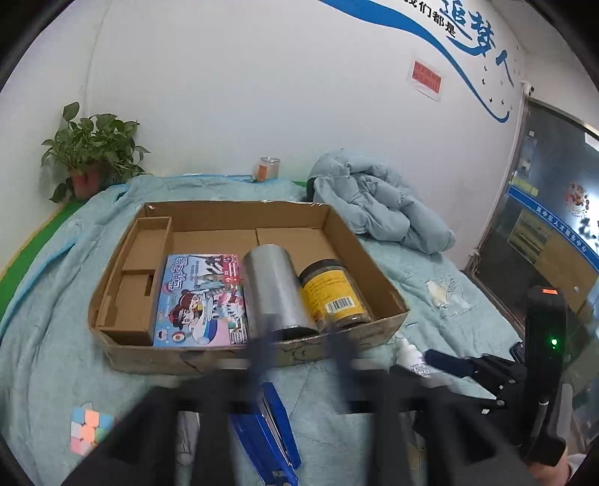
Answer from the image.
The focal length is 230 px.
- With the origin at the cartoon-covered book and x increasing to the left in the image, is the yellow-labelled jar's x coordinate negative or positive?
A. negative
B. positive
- A
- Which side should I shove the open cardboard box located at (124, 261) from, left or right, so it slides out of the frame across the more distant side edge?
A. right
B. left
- B
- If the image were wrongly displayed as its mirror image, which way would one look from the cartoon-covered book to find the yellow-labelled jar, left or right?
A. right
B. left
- B
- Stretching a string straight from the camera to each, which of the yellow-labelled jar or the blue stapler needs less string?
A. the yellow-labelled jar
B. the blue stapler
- B
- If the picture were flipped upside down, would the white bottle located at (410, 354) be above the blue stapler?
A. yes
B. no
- B
